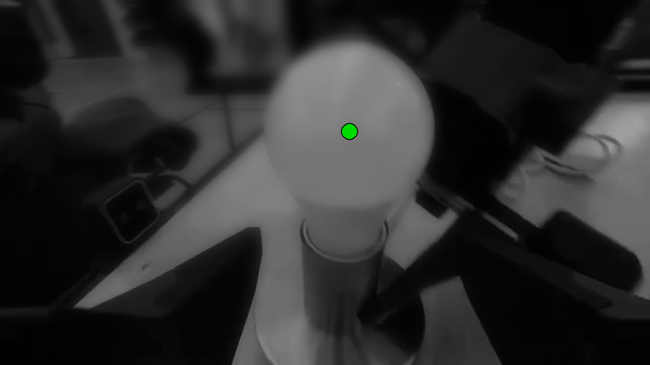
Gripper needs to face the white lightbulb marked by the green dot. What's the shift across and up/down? Left by 4 mm, then up by 35 mm
